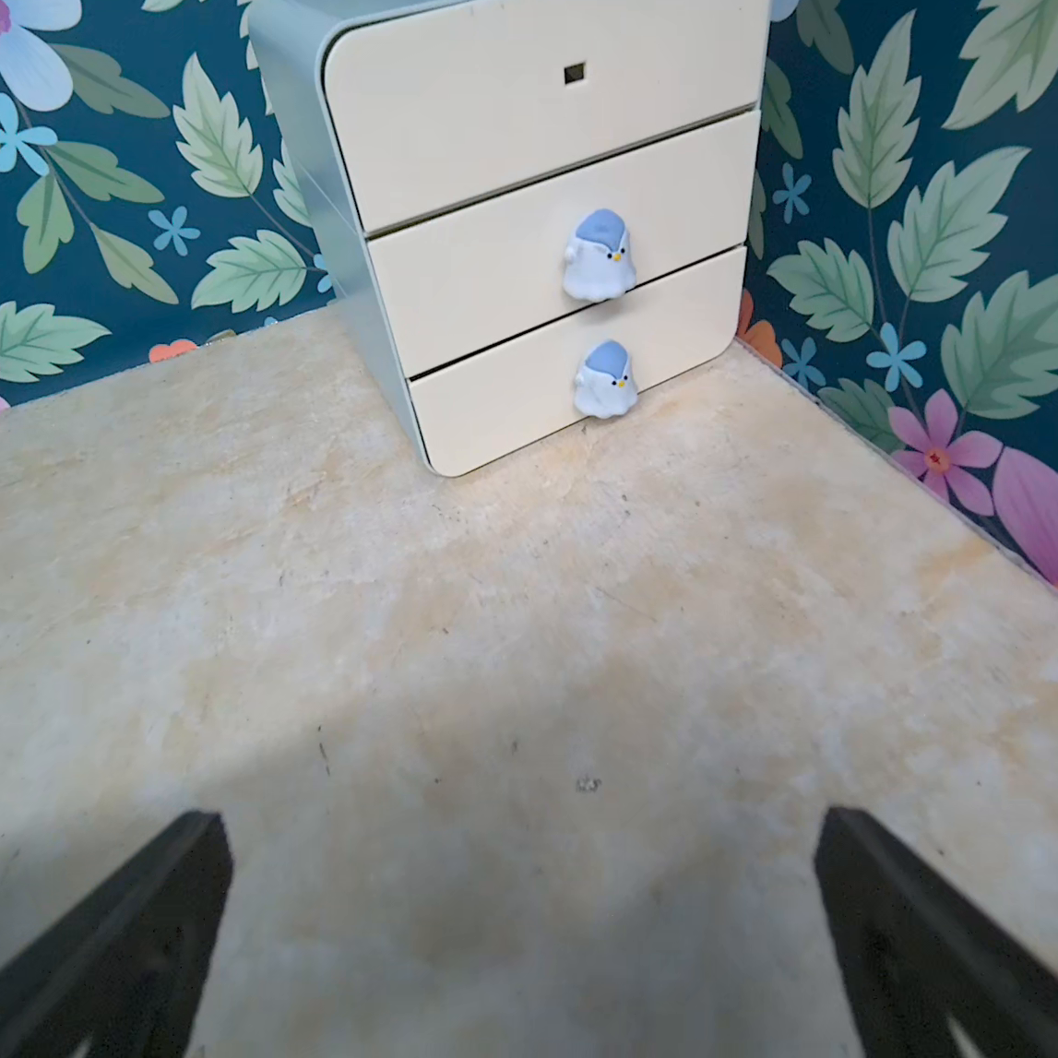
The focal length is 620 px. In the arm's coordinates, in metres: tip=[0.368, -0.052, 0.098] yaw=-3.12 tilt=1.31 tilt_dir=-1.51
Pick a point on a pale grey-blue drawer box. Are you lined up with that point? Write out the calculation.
Pale grey-blue drawer box: at (550, 202)
Where the gripper would land, going straight down: (563, 1008)
Gap right in the picture: about 0.021 m (measured in the arm's xy plane; from this camera angle, the point appears left of the landing spot)
Gap up in the picture: about 0.200 m
Picture right, in the arm's axes = (cos(yaw), sin(yaw)) = (cos(-3.12), sin(-3.12)) = (-1.000, -0.022)
Picture up, in the arm's axes = (-sin(yaw), cos(yaw)) = (0.022, -1.000)
Move = gap right * picture right + gap up * picture up = 0.021 * (-1.000, -0.022) + 0.200 * (0.022, -1.000) = (-0.017, -0.200) m
Target = tip + move = (0.368, -0.052) + (-0.017, -0.200) = (0.351, -0.252) m
Length of the move = sqrt((-0.017)^2 + (-0.200)^2) = 0.201 m
Lined up (within 0.02 m)? 0.201 >= 0.02, so no
